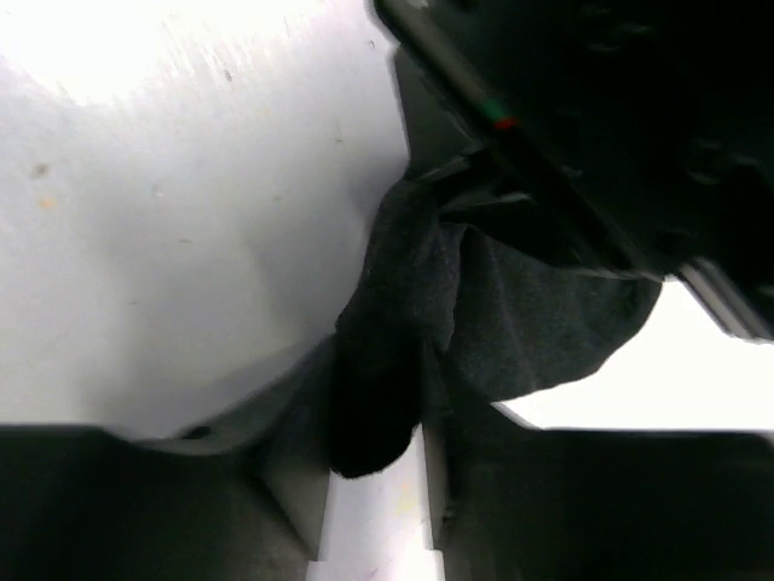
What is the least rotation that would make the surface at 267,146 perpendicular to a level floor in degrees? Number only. 90
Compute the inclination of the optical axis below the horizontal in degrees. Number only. 56
